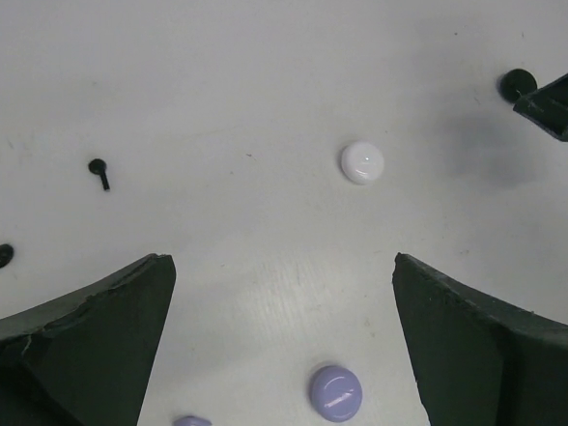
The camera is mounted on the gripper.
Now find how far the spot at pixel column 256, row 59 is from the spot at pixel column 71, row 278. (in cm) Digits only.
30.4
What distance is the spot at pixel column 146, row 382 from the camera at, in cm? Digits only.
12.3
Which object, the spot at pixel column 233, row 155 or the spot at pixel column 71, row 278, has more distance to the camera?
spot at pixel column 233, row 155
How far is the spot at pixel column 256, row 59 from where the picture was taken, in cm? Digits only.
43.9
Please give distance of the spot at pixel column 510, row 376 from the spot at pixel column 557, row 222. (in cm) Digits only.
52.3
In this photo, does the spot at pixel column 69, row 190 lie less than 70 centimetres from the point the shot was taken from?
Yes.
